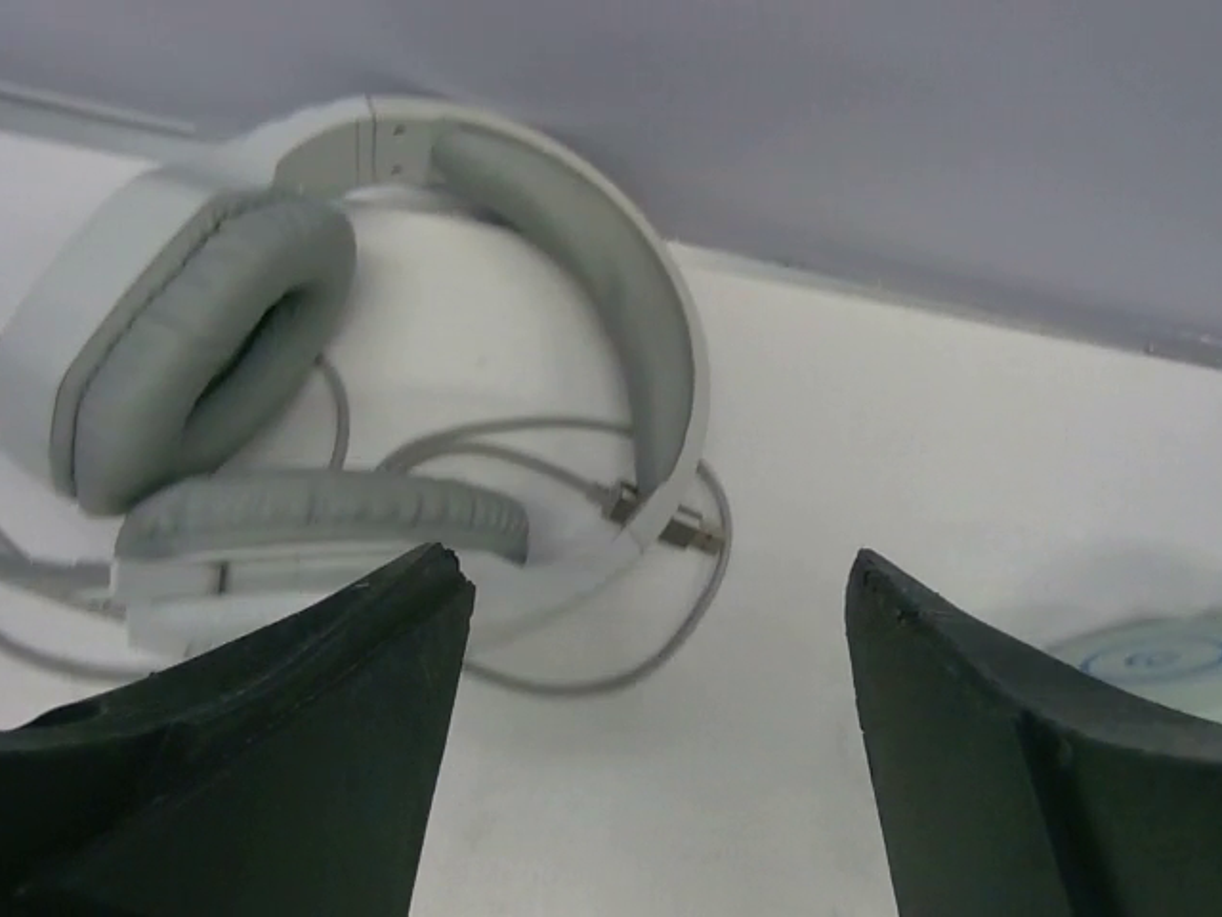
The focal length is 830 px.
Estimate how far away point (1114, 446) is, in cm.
37.1
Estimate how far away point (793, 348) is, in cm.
34.8
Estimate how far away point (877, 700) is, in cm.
12.2
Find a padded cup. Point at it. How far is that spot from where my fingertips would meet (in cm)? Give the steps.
Where the fingertips would meet: at (648, 562), depth ≈ 14.9 cm
Padded cup: at (201, 371), depth ≈ 22.5 cm
Ahead = object depth - fingertip depth = 22.5 - 14.9 = 7.6 cm
Right of the fingertips ≈ -12.5 cm
Down from the fingertips ≈ -4.3 cm
Straight-line distance = sqrt(ahead^2 + right^2 + down^2) = sqrt(7.6^2 + (-12.5)^2 + (-4.3)^2) = 15.2 cm
